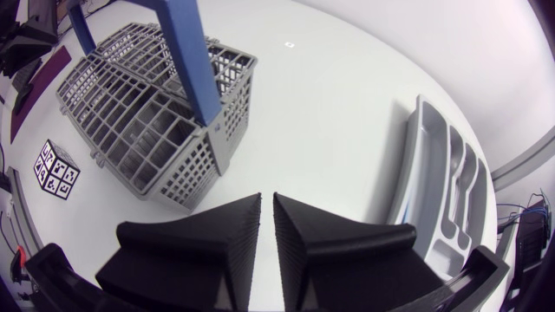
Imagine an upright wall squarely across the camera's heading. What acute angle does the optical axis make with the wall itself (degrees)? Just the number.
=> 25
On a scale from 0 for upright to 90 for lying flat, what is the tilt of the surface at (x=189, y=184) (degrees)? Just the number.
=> 1
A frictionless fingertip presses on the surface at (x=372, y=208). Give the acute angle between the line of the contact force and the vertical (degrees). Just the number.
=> 0
